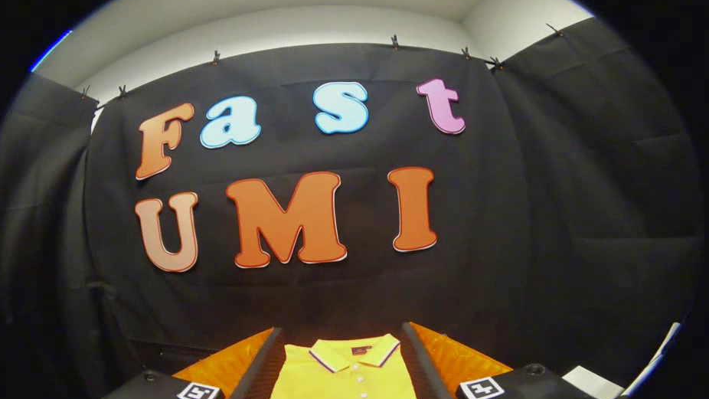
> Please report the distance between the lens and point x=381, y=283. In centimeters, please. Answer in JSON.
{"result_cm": 81.6}
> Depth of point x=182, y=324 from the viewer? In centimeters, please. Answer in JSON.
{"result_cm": 67.5}
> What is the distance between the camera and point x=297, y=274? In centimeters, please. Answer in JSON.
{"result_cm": 77.1}
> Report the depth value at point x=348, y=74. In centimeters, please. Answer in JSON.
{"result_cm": 94.1}
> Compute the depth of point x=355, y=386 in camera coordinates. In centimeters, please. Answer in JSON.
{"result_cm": 29.4}
